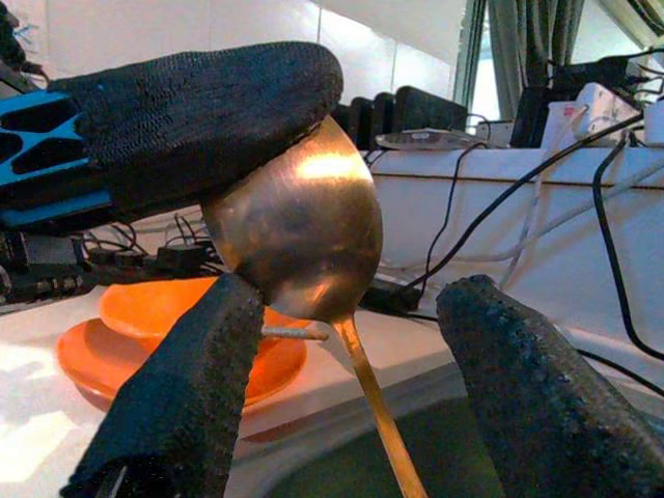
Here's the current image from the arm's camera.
**Work out how far the spot at pixel (x=59, y=372) is from the camera's viewpoint. [centimeters] Return JSON.**
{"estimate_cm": 37.3}

**what's the real distance the spot at pixel (x=143, y=77) to the spot at pixel (x=59, y=372)
[centimeters] Return JSON.**
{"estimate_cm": 37.7}

**From where the camera stands, is the spot at pixel (x=273, y=445) or the spot at pixel (x=355, y=199) closer? Return JSON.**
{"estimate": "spot at pixel (x=355, y=199)"}

**i need the depth for the spot at pixel (x=258, y=132)
[centimeters] Return JSON.**
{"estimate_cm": 10.0}

**What's the additional depth of the spot at pixel (x=244, y=449) compared with the spot at pixel (x=143, y=77) (centimeters)? Return JSON.**
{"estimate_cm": 19.5}

